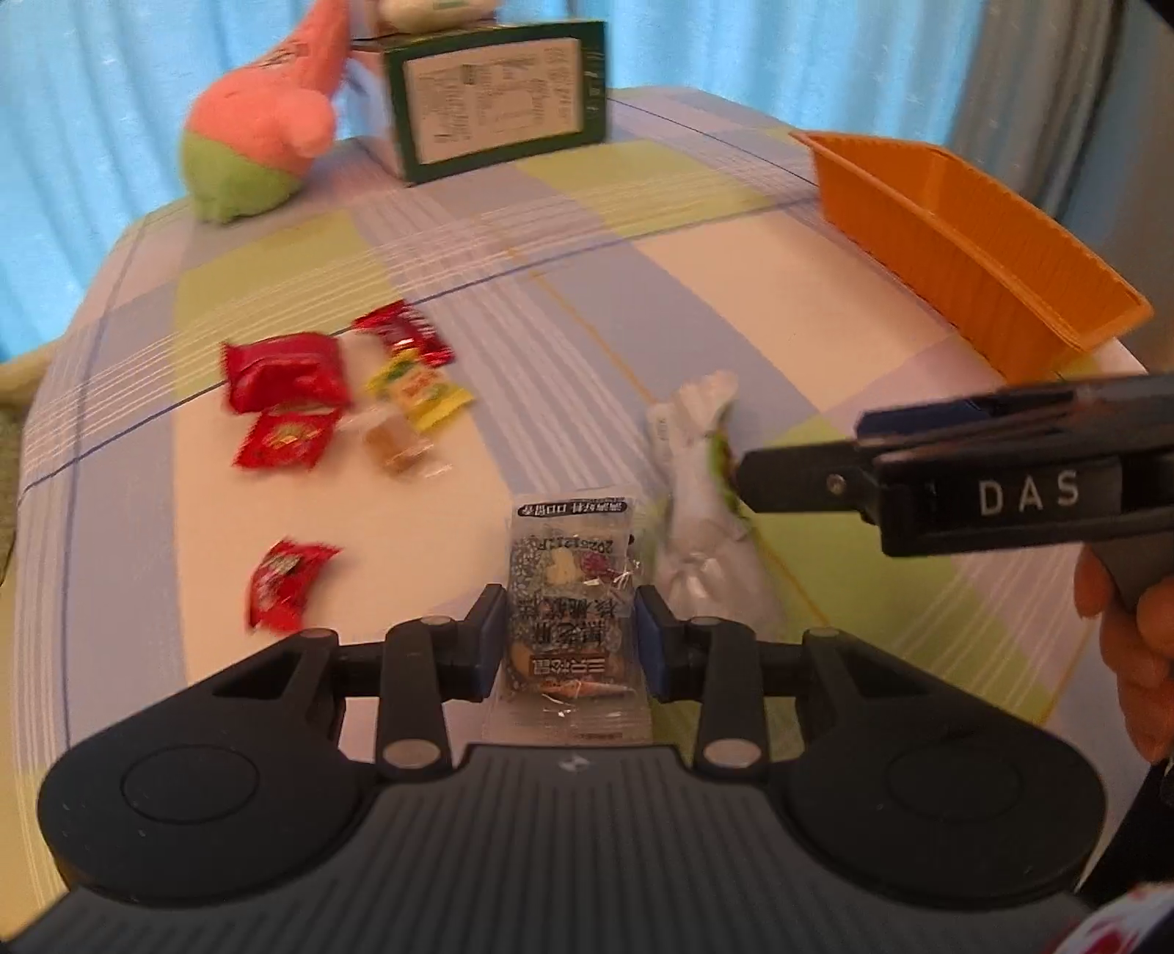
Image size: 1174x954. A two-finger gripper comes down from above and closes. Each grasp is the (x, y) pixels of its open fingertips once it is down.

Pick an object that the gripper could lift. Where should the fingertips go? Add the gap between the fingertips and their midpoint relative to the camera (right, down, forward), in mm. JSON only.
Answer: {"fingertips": [[222, 434], [368, 383]], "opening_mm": 77, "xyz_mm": [-131, -26, 232]}

